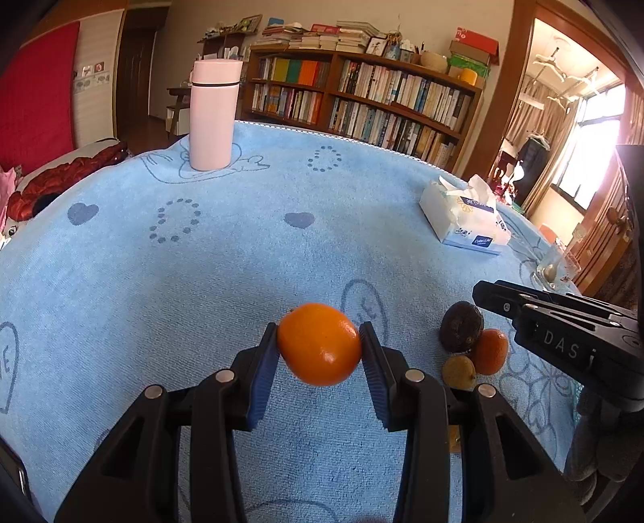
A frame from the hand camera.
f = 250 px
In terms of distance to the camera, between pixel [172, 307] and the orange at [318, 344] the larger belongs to pixel [172, 307].
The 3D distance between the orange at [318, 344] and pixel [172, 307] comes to 116 mm.
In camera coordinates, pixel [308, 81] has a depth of 1303 mm.
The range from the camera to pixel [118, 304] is 135 mm.
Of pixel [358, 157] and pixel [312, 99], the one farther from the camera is pixel [312, 99].
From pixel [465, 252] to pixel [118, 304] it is 369 mm.
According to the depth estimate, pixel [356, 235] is 253 mm from the camera.
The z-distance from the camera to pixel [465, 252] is 282 mm.
